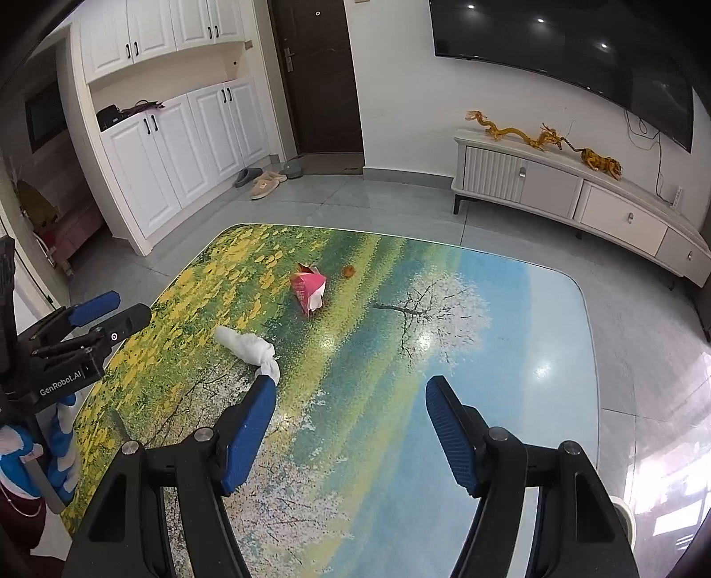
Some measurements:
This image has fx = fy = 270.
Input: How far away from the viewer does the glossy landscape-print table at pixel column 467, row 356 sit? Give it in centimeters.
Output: 23.2cm.
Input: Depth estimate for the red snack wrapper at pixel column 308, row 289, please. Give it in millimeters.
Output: 279mm.
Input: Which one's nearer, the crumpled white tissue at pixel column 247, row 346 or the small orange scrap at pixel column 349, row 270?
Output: The crumpled white tissue.
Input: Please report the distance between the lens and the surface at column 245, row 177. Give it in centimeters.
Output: 194.4cm.
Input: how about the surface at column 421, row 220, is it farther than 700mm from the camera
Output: Yes.
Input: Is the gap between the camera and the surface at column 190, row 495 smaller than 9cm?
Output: Yes.
